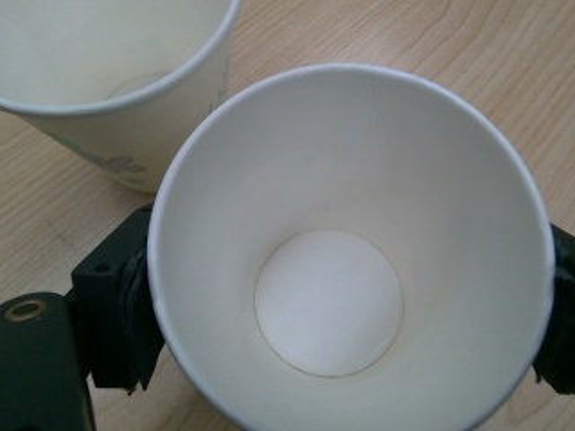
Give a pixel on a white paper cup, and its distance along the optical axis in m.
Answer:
(329,270), 0.136 m

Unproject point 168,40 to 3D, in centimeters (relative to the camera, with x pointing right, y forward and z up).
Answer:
(-4.5, 14.6, 6.6)

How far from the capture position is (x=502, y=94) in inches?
7.07

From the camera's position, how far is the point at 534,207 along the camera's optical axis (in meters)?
0.069

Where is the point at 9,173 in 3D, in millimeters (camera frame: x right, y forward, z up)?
(-109, 152, 17)

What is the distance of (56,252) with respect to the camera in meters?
0.146

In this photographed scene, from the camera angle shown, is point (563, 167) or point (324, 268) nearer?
point (324, 268)

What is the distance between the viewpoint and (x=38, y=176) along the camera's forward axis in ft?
0.501

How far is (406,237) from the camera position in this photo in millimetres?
113

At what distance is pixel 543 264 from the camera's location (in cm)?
6.7

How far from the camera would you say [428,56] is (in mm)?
182

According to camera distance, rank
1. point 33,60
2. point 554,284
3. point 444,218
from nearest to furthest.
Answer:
1. point 554,284
2. point 444,218
3. point 33,60

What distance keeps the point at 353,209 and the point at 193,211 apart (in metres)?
0.059

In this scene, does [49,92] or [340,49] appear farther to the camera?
[340,49]

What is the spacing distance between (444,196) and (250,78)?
11.2cm

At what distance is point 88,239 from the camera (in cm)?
14.8

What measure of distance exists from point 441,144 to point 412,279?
47 millimetres
